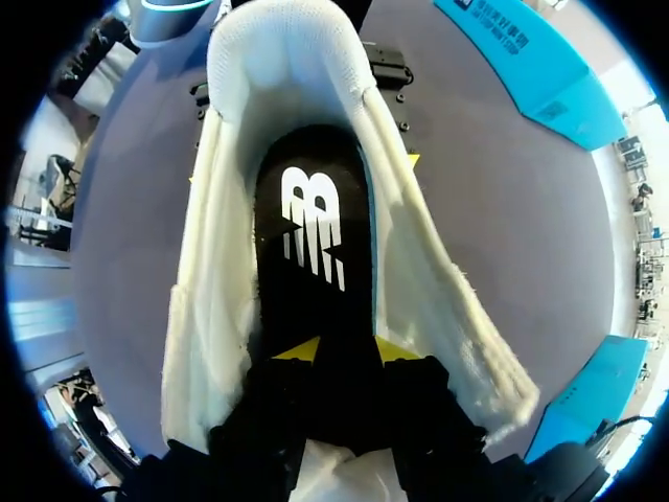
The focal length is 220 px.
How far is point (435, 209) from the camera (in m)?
0.152
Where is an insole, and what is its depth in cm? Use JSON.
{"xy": [312, 199], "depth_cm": 9.8}
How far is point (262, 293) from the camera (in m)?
0.099
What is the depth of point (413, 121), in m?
0.156
